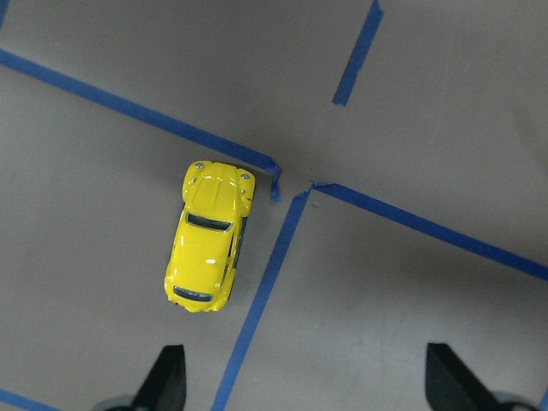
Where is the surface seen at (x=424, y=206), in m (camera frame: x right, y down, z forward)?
(0.095, 0.001, 0.252)

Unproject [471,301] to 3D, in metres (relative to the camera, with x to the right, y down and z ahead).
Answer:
(0.130, 0.063, 0.260)

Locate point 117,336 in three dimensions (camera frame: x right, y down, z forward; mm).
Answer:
(-104, 87, 266)

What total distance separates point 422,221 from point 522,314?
9.4 cm

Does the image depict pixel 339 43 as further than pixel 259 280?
No

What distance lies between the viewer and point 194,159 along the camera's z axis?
0.25 metres

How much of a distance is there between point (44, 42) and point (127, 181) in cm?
9.6

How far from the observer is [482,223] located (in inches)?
9.97

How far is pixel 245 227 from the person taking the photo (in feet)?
0.84

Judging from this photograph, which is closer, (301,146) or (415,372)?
(301,146)

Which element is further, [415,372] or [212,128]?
[415,372]

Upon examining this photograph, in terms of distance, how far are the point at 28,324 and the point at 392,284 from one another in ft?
0.79

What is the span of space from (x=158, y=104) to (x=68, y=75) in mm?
57

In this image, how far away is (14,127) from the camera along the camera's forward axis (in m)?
0.25

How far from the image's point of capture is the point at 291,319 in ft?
0.86

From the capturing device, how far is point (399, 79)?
0.24m

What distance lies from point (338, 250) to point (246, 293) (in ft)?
0.22

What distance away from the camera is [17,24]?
0.782ft

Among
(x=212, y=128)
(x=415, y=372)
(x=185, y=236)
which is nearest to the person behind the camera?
(x=185, y=236)

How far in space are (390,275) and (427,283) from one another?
0.082 feet

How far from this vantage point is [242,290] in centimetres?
26.1

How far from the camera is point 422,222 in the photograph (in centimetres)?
25.3

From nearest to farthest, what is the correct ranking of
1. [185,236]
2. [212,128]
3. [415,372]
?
[185,236] → [212,128] → [415,372]
